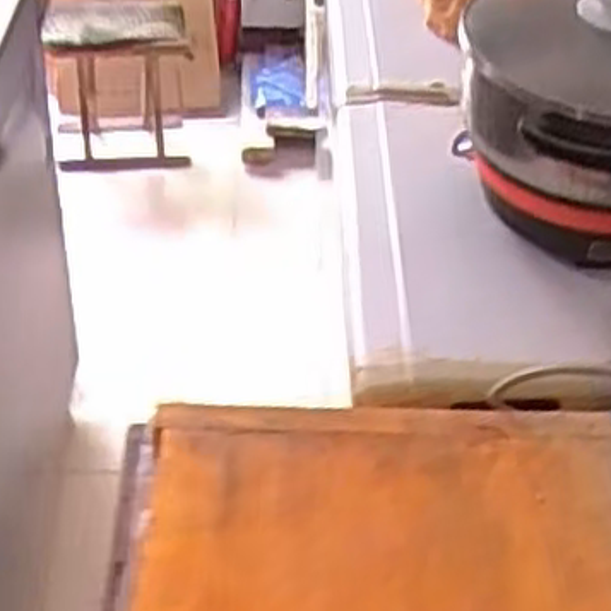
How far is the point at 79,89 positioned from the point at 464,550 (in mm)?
2076

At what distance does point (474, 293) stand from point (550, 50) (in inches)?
10.42

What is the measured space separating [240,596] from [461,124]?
589mm

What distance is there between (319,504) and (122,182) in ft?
6.53

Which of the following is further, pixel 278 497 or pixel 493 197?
pixel 493 197

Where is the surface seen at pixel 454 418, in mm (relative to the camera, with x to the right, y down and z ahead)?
(120, 91, 937)

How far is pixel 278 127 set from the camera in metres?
2.86

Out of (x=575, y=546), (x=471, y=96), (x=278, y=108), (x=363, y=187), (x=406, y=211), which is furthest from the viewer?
(x=278, y=108)

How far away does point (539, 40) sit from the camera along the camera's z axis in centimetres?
115.9

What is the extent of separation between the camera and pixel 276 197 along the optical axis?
8.960 feet

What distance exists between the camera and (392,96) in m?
1.36

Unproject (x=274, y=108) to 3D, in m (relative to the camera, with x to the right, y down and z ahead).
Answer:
(-0.075, -0.484, 2.887)

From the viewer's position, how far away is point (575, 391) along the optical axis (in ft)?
3.12

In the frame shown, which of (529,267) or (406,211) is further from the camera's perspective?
(406,211)

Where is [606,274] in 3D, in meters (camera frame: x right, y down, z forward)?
(0.289, -0.029, 1.103)

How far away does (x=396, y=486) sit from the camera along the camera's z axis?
895 mm

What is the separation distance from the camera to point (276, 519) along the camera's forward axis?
2.864ft

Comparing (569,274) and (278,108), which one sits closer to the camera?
(569,274)

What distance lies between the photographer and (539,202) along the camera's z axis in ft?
3.51

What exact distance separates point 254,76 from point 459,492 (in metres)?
2.15

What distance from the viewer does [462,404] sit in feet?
3.19

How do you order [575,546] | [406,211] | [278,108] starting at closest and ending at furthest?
[575,546] < [406,211] < [278,108]

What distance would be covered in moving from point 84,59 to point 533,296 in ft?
5.51
